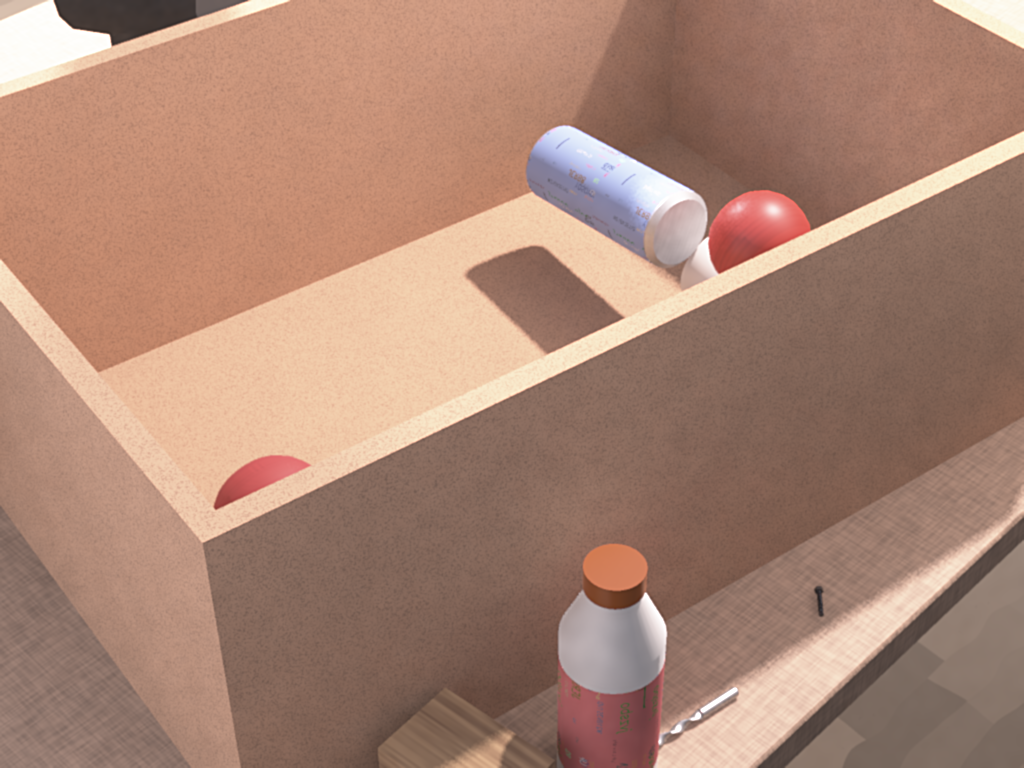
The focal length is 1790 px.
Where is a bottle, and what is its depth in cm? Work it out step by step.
Location: (610, 666)
Edge pixels: (558, 655), (664, 657)
Apparent size = √((664 − 558)² + (657 − 655)²) = 106 px
Real size ≈ 5.1 cm
Distance = focal length × real size / apparent size = 1790 × 5.1 / 106 = 86.1 cm
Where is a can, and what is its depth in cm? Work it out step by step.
Location: (617, 196)
Edge pixels: (597, 230), (635, 161)
Apparent size = √((635 − 597)² + (230 − 161)²) = 79 px
Real size ≈ 5.1 cm
Distance = focal length × real size / apparent size = 1790 × 5.1 / 79 = 115.6 cm
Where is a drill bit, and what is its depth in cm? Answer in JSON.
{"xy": [700, 713], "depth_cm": 95.3}
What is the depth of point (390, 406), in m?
1.147
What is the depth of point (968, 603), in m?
2.092
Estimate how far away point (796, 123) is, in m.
1.257
